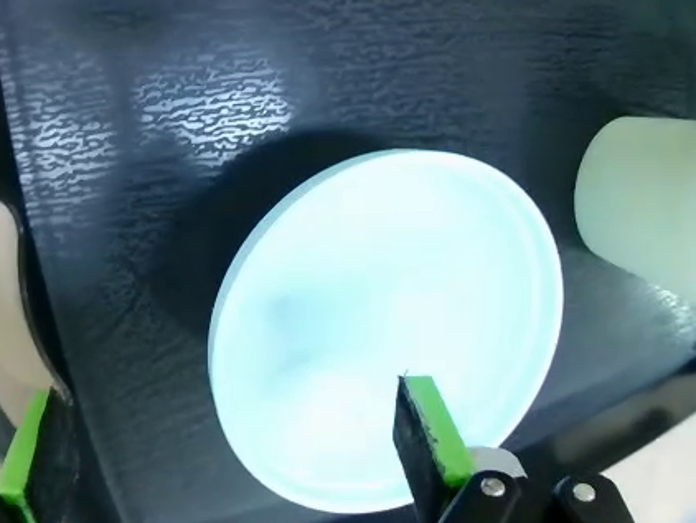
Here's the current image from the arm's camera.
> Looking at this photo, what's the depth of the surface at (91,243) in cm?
about 18.1 cm
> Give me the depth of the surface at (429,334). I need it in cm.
about 19.1 cm
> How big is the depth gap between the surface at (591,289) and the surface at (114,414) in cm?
about 7.3 cm
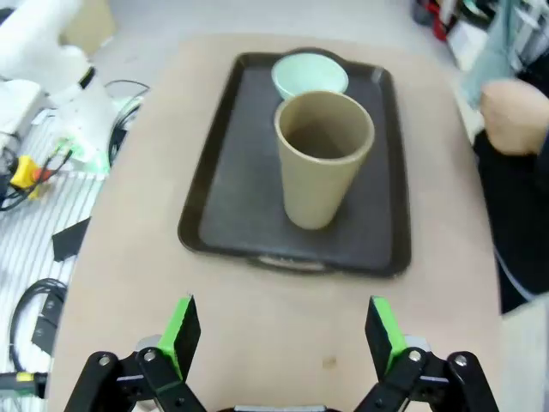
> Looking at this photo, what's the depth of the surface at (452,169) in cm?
about 43.9 cm
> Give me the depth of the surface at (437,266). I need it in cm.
about 36.9 cm
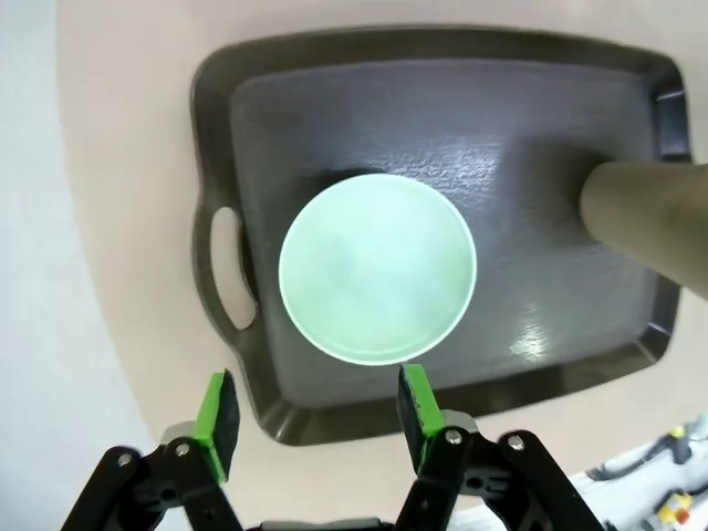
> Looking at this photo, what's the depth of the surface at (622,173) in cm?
about 22.8 cm
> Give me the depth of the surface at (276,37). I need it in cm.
about 21.3 cm
